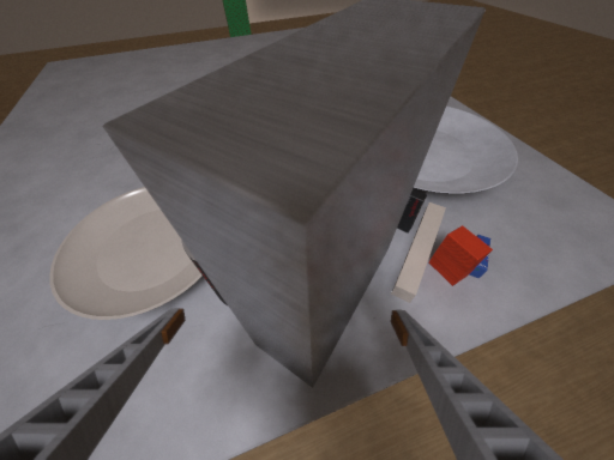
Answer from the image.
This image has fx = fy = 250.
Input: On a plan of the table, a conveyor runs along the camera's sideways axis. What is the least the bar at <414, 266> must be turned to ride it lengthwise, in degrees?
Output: 60
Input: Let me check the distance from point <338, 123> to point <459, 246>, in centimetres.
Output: 26
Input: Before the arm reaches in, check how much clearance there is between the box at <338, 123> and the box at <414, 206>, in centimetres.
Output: 4
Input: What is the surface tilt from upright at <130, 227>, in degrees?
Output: 89
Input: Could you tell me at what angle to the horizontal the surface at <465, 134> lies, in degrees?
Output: 23
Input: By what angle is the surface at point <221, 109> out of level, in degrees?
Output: 0
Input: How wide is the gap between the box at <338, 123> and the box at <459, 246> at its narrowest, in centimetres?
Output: 5
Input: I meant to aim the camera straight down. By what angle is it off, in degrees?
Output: 38
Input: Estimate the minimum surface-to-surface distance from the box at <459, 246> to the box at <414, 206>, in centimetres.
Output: 5
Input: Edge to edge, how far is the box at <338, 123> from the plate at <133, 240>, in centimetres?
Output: 10
